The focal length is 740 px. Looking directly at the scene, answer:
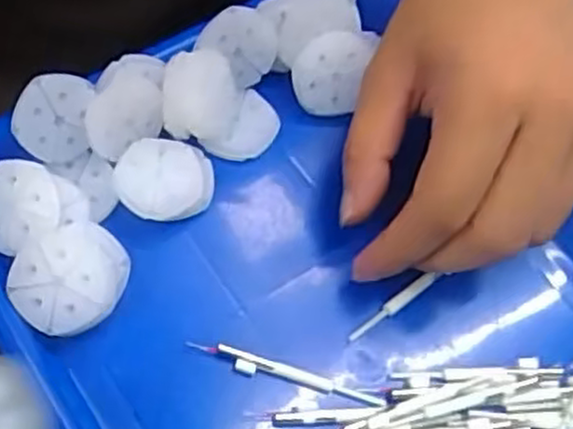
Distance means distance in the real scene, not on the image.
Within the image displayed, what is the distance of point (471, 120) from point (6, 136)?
182 mm

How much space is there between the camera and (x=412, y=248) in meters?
0.300

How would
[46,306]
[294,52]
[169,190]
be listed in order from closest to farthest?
[46,306] → [169,190] → [294,52]

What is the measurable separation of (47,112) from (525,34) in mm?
183

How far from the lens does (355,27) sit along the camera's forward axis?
0.356 m

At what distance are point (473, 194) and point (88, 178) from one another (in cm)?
15.6

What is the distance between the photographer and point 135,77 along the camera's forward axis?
1.047ft

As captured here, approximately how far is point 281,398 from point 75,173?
0.430ft

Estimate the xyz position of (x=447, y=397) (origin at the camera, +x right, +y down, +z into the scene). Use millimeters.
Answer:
(61, 72, 304)

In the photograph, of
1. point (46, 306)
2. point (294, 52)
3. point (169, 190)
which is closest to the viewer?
point (46, 306)

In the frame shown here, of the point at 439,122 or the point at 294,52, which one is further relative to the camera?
the point at 294,52

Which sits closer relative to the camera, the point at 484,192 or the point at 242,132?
the point at 484,192

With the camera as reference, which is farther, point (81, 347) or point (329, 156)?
point (329, 156)

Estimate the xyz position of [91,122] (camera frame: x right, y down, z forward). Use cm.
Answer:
(-8.3, -4.0, 31.2)

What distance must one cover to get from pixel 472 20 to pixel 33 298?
0.634 ft

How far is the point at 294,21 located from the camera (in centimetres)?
35.1

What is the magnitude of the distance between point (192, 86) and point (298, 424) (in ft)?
0.481

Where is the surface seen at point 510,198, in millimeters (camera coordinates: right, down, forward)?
(78, -5, 287)

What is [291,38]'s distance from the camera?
349 mm

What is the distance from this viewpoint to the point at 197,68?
321 mm

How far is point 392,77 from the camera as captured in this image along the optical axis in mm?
313

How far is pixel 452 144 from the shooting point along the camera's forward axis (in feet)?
0.919

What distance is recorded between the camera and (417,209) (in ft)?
0.943
